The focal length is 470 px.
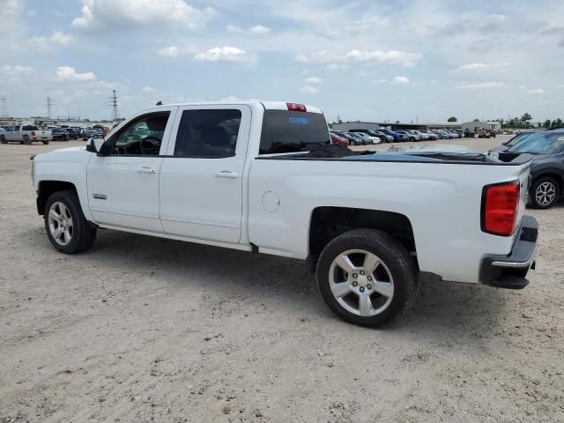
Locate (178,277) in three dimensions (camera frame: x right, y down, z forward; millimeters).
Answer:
(-1138, 722, 5184)

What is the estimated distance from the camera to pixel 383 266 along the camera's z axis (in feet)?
12.2

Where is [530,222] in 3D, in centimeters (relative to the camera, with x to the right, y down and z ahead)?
(231, 10, 438)

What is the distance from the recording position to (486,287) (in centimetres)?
486

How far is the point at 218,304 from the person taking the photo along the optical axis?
4.41 m

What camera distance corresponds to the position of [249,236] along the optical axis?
14.4 feet

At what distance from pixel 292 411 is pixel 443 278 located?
1561 millimetres

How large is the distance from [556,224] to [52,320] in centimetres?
777

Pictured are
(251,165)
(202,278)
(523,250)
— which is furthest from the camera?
(202,278)

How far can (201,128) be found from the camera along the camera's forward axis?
4828 millimetres

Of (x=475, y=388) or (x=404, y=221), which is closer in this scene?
(x=475, y=388)

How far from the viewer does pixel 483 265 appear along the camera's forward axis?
3334 mm

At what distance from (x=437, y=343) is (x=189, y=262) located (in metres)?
3.15

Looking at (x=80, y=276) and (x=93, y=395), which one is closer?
(x=93, y=395)

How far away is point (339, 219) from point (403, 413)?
5.98 feet

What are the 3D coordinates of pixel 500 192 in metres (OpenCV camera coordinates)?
(1.50, -0.13, 3.23)

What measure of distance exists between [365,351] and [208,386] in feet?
3.92

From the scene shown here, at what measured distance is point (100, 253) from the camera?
20.0 feet

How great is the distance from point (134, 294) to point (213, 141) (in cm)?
171

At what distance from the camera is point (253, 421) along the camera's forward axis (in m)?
2.69

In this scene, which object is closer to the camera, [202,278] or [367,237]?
[367,237]

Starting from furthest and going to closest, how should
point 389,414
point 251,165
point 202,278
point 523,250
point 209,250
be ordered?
1. point 209,250
2. point 202,278
3. point 251,165
4. point 523,250
5. point 389,414

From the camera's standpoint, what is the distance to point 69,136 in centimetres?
4906
